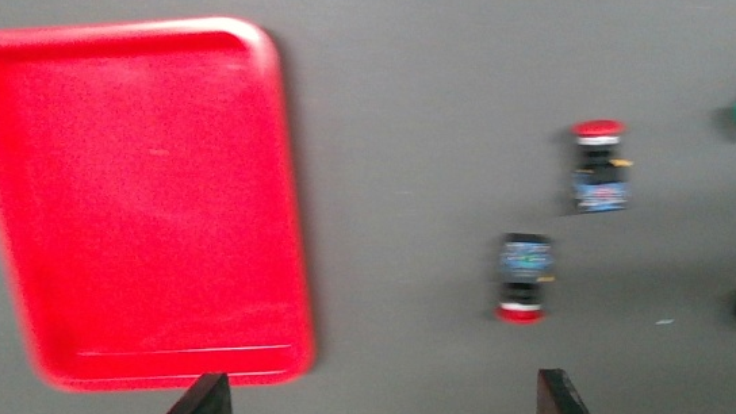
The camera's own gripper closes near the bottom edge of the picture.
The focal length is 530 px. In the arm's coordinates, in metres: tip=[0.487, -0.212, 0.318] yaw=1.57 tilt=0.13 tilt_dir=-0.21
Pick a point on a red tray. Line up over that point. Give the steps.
Red tray: pixel (145, 203)
Spot straight below the gripper: (417, 200)
Error right in the image ≈ -0.252 m
Error up in the image ≈ 0.001 m
Image right, in the arm's axes = (cos(yaw), sin(yaw)) = (cos(1.57), sin(1.57)) = (0.001, 1.000)
Image up, in the arm's axes = (-sin(yaw), cos(yaw)) = (-1.000, 0.001)
Move = error right × image right + error up × image up = -0.252 × (0.001, 1.000) + 0.001 × (-1.000, 0.001) = (-0.001, -0.252) m
New position = tip + move = (0.487, -0.212) + (-0.001, -0.252) = (0.486, -0.464) m
Distance to move = √((-0.001)² + (-0.252)²) = 0.252 m
Already lined up (within 0.02 m)? 0.252 ≥ 0.02, so no
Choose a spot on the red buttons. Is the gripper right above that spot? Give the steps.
Red buttons: pixel (525, 278)
Spot straight below the gripper: (417, 200)
Error right in the image ≈ 0.095 m
Error up in the image ≈ -0.067 m
Image right, in the arm's axes = (cos(yaw), sin(yaw)) = (cos(1.57), sin(1.57)) = (0.001, 1.000)
Image up, in the arm's axes = (-sin(yaw), cos(yaw)) = (-1.000, 0.001)
Move = error right × image right + error up × image up = 0.095 × (0.001, 1.000) + (-0.067) × (-1.000, 0.001) = (0.067, 0.095) m
New position = tip + move = (0.487, -0.212) + (0.067, 0.095) = (0.554, -0.117) m
Distance to move = √(0.067² + 0.095²) = 0.116 m
Lined up (within 0.02 m)? 0.116 ≥ 0.02, so no
